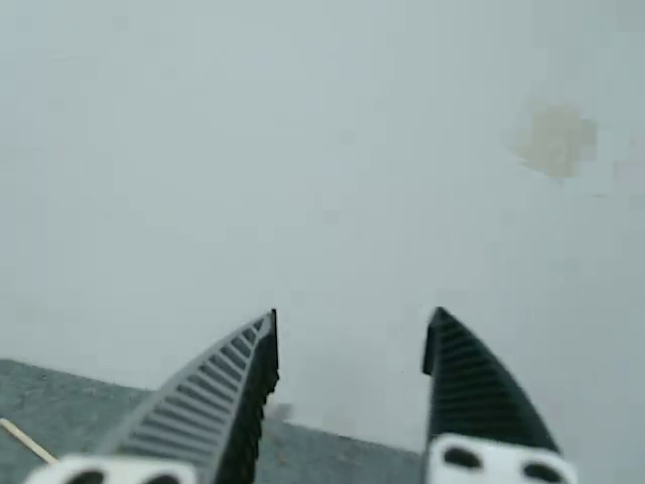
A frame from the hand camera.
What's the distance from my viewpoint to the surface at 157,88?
41.8 centimetres.
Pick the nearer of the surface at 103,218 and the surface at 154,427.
The surface at 154,427.
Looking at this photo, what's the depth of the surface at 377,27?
38.8 centimetres.
